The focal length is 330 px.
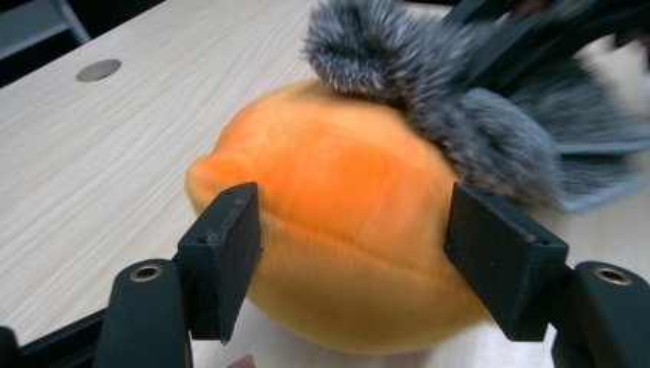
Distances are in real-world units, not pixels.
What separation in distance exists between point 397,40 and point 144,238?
195mm

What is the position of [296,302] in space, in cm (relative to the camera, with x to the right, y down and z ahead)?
(-0.8, 3.5, 9.7)

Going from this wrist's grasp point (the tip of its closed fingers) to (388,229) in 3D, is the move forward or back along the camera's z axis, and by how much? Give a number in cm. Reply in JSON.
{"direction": "back", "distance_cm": 2.4}

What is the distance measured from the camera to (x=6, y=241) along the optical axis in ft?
0.741

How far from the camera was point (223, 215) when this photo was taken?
7.7cm

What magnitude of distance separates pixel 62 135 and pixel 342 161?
32.6 cm

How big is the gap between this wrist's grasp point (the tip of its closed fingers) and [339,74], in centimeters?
4.8

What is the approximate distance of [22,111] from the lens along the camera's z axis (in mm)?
339

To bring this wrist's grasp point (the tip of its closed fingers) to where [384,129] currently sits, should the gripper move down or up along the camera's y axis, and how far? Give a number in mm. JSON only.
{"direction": "up", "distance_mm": 24}

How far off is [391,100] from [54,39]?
2365 mm

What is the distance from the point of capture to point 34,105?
344 millimetres

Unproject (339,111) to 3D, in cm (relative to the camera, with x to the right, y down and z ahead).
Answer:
(0.4, -2.3, 10.3)

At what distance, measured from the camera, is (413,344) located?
9.8cm

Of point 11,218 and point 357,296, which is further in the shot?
point 11,218

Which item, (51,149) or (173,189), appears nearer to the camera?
(173,189)

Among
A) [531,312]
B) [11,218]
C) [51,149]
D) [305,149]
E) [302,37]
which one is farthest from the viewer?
[302,37]

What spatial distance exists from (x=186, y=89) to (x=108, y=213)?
15.3 cm

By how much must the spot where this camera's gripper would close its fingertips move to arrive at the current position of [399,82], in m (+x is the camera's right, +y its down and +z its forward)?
(0.016, -0.043, 0.002)

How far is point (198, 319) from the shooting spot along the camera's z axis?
6.9cm

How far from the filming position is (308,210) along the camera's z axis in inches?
3.59

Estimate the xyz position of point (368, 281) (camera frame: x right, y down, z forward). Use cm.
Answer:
(1.4, 3.1, 10.7)

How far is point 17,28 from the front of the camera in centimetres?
152.5

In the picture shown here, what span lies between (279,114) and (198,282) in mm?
57

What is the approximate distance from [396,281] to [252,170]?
5.4 cm

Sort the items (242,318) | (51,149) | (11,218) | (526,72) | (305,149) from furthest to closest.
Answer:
(51,149) → (11,218) → (242,318) → (526,72) → (305,149)

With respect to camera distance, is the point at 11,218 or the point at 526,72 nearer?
the point at 526,72

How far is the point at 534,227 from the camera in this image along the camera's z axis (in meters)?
0.072
